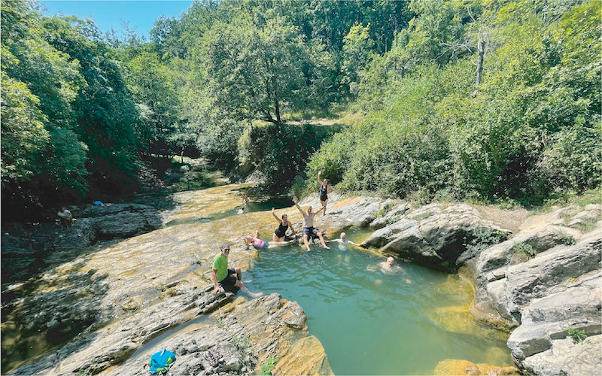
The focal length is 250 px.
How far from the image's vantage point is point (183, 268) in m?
9.07

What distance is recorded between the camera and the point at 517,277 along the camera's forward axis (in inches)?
254

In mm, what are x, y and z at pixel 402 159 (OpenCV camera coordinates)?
(5486, -1570, 13523)

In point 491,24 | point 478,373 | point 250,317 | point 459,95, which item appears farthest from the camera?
point 491,24

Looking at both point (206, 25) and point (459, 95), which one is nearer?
point (459, 95)

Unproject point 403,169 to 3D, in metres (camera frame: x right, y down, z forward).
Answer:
(5.33, -0.96, 12.95)

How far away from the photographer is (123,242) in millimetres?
11727

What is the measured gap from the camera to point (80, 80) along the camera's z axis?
17.2 m

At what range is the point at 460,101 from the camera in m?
12.7

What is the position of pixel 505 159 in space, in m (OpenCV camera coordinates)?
(8.12, -1.12, 9.91)

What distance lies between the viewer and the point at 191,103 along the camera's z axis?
3219 centimetres

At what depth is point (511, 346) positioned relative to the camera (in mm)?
5402

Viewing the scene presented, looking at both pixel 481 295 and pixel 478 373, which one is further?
pixel 481 295

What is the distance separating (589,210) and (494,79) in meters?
7.56

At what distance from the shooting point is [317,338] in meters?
6.24

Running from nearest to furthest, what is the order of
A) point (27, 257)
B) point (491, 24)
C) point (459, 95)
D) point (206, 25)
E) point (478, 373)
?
1. point (478, 373)
2. point (27, 257)
3. point (459, 95)
4. point (491, 24)
5. point (206, 25)

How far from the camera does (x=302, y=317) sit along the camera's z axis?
673 centimetres

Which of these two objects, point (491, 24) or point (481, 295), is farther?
point (491, 24)

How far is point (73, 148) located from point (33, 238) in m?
4.98

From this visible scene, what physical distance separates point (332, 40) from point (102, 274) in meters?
52.4

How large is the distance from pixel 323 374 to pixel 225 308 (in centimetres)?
326

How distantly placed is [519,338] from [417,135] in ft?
33.2

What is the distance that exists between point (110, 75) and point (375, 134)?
2449 cm
